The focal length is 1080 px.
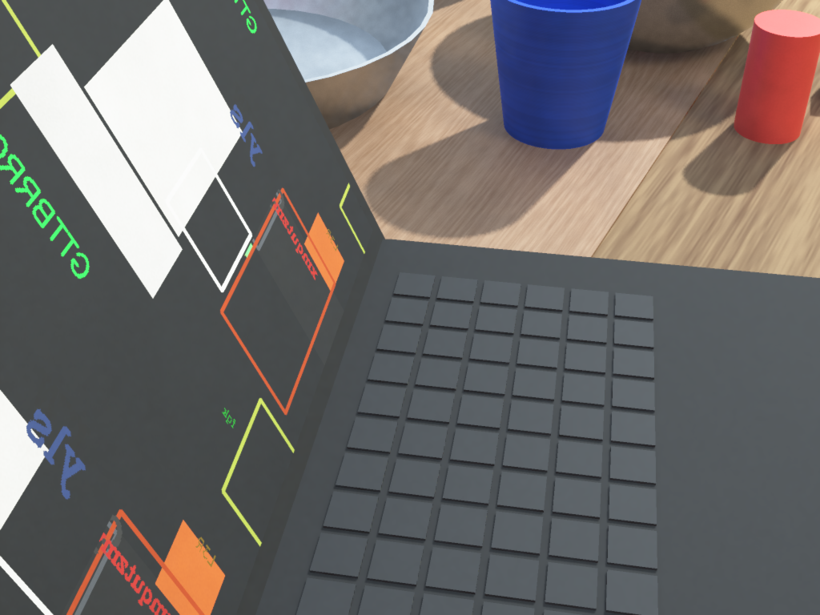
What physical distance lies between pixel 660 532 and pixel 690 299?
0.135 m

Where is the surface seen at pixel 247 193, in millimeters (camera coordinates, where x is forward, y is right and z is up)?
(394, -59, 42)

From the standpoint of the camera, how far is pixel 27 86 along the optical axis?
294 millimetres

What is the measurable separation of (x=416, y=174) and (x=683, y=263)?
14.9cm

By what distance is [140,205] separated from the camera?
33.0cm

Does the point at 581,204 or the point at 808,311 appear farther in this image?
the point at 581,204

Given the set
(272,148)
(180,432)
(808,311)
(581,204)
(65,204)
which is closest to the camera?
(65,204)

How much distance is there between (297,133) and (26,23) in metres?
0.156

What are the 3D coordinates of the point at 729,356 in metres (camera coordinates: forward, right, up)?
(0.436, 0.129, -0.020)

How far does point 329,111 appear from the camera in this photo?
598 mm

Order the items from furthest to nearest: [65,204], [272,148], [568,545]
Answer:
[272,148]
[568,545]
[65,204]

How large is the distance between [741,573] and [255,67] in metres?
0.257

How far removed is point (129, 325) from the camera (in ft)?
1.022

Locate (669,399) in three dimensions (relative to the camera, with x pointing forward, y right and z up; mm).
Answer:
(416, 100, -35)

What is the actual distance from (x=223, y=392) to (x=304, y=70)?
362 mm

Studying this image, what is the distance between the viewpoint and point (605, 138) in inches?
23.81

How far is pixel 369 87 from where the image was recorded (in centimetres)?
60.5

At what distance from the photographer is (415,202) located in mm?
553

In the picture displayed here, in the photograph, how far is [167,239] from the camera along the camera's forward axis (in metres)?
0.340

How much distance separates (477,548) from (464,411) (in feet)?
0.215

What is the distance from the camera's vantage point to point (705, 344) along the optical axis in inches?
17.39

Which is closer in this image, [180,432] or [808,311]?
[180,432]

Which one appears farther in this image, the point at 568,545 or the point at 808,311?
the point at 808,311
